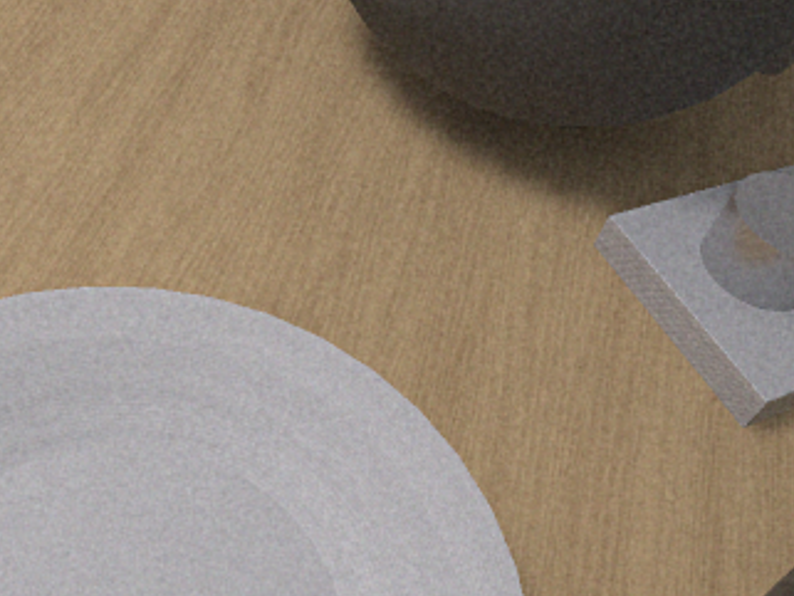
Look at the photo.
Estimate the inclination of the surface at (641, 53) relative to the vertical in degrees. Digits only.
6

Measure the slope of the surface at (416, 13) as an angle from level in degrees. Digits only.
75

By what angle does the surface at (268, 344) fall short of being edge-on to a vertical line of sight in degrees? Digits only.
64

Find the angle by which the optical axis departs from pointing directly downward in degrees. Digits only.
43

